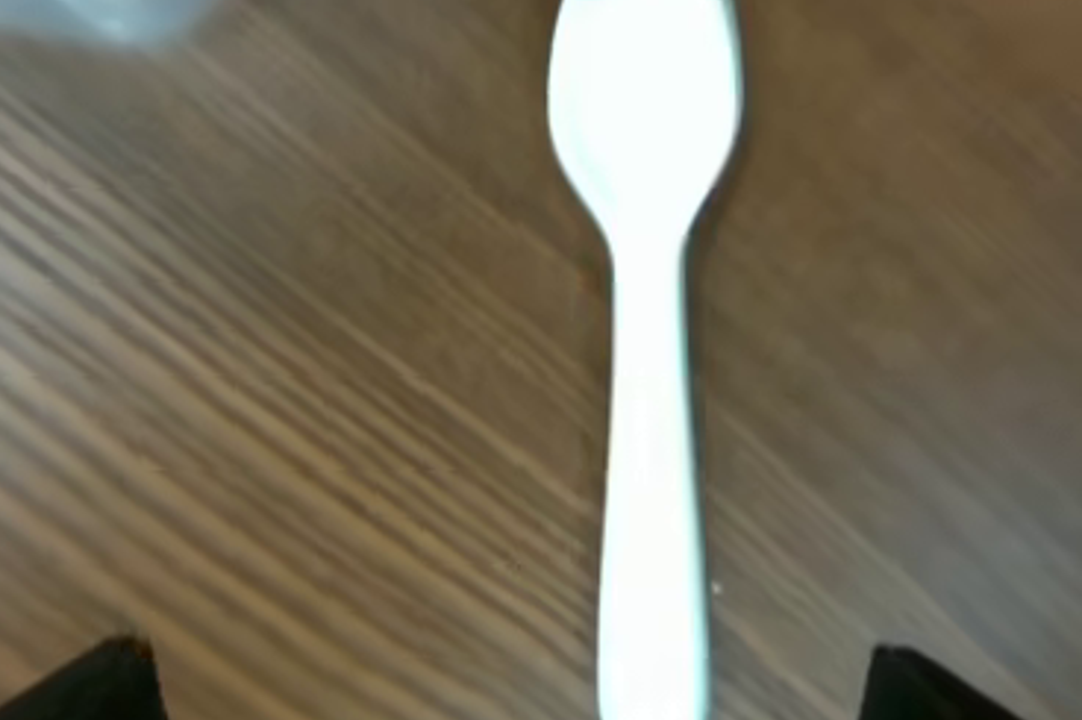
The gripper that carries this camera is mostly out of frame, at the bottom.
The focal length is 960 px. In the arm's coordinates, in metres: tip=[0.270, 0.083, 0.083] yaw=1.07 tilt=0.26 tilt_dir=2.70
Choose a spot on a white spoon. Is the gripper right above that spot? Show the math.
White spoon: pixel (645, 51)
Going straight down, the gripper lands at: (518, 437)
Offset right in the image ~ 0.021 m
Offset up in the image ~ 0.072 m
Image right, in the arm's axes = (cos(yaw), sin(yaw)) = (cos(1.07), sin(1.07)) = (0.480, 0.877)
Image up, in the arm's axes = (-sin(yaw), cos(yaw)) = (-0.877, 0.480)
Move = offset right * image right + offset up * image up = 0.021 * (0.480, 0.877) + 0.072 * (-0.877, 0.480) = (-0.053, 0.053) m
Goal = tip + move = (0.270, 0.083) + (-0.053, 0.053) = (0.217, 0.136) m
Length of the move = sqrt((-0.053)**2 + 0.053**2) = 0.075 m
Lined up (within 0.02 m)? 0.075 >= 0.02, so no
